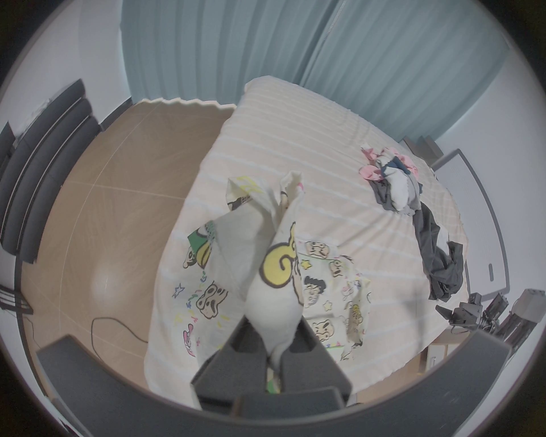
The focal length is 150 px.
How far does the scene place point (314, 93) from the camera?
808 mm

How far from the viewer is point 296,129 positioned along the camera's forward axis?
0.506 meters

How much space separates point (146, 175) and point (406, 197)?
1283mm

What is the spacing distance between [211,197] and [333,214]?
30.4 centimetres

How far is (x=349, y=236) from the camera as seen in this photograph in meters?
0.359

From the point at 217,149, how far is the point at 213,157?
32 millimetres

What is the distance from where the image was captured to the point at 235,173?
0.349 meters

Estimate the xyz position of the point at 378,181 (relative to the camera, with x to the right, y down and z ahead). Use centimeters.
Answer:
(41.1, -14.5, 48.8)

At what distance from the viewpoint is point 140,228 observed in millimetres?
587

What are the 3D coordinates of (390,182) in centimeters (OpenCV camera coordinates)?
(42.2, -13.0, 43.5)

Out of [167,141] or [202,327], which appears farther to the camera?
[167,141]

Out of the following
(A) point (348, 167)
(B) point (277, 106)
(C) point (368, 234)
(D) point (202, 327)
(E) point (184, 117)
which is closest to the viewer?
(D) point (202, 327)

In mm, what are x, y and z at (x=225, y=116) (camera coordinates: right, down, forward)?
(-411, -895, 1109)

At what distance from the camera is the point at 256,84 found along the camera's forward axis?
2.133 feet

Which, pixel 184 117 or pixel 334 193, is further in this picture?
pixel 184 117

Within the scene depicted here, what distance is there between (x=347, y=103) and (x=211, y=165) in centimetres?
138.8

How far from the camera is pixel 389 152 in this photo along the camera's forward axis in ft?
1.700

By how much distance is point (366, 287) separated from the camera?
0.925 feet

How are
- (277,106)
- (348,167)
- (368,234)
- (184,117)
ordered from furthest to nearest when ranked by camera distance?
(184,117), (277,106), (348,167), (368,234)

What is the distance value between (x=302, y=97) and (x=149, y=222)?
1069 millimetres

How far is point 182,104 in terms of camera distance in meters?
1.053

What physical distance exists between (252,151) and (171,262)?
34.1 cm

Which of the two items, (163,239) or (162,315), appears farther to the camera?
(163,239)
